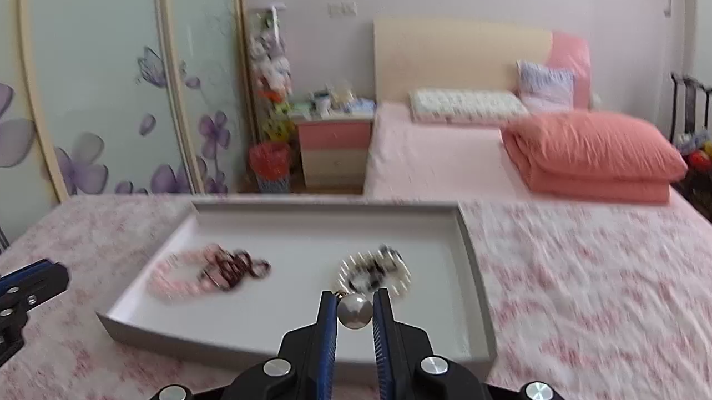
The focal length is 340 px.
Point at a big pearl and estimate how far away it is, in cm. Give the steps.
Pixel: (354, 309)
Endpoints: (354, 293), (354, 329)
Apparent span = 329 - 293 = 36 px
Actual span ≈ 1.3 cm
Depth = focal length · actual span / apparent span = 340 · 1.3 / 36 = 12.3 cm
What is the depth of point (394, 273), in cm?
32.0
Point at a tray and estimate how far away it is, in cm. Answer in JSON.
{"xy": [237, 329], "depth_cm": 26.8}
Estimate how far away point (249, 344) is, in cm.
25.5
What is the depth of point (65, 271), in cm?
15.9
